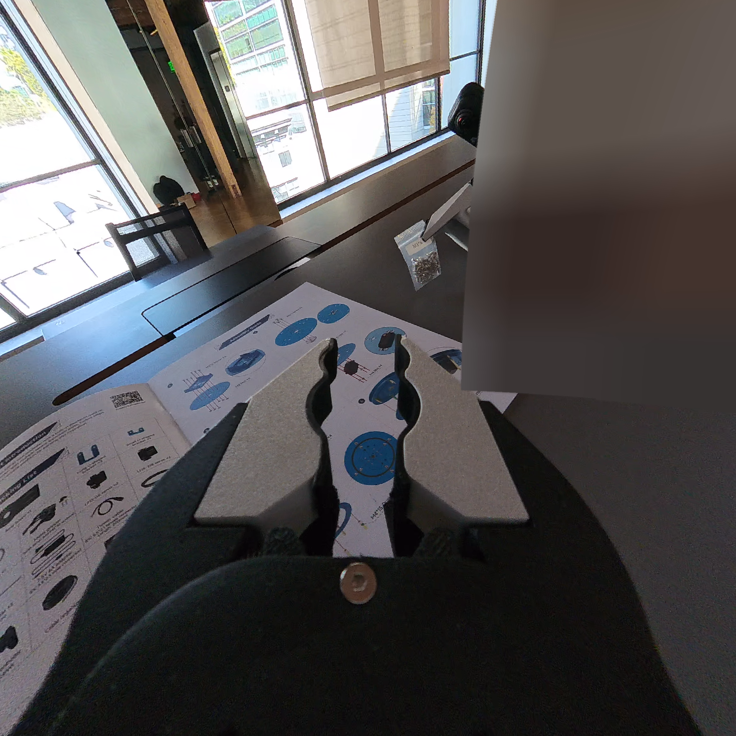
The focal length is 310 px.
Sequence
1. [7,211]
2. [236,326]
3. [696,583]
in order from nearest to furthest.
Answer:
[696,583]
[236,326]
[7,211]

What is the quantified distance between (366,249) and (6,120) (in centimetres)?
327.4

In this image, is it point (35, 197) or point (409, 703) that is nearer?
point (409, 703)

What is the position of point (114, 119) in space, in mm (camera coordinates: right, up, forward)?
(-1602, 1566, 1948)

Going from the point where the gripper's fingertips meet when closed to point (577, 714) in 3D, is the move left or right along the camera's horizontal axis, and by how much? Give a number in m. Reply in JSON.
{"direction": "right", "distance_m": 0.026}

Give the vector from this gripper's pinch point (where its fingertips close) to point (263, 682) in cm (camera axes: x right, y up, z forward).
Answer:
(-1.3, -5.6, -11.2)

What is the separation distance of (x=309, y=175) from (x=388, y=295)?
13.632ft

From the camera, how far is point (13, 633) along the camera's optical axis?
0.16m

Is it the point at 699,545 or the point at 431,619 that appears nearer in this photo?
the point at 431,619

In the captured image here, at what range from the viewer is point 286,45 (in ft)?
9.95

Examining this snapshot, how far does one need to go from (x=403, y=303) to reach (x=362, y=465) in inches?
7.41

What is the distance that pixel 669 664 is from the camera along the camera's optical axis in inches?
4.76

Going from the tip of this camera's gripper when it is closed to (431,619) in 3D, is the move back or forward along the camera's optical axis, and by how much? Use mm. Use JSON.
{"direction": "back", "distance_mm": 107}

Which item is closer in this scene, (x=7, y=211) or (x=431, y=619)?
(x=431, y=619)

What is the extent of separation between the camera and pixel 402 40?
3695mm

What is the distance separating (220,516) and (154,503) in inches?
0.62

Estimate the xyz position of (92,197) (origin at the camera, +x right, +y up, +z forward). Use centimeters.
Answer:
(-223.9, 138.0, 250.6)

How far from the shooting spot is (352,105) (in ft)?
12.34

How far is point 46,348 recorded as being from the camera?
0.40 metres

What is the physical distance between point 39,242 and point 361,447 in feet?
11.47

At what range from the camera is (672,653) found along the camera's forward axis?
0.403 feet

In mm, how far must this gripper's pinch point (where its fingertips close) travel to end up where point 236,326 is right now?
251

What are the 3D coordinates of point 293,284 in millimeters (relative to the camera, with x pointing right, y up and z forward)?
(-96, 109, 401)

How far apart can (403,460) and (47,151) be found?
3569 mm

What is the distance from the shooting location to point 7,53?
6.465 ft

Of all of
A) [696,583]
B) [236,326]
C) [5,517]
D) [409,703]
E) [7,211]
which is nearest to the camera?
[409,703]

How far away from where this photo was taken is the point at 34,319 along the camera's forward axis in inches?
97.83
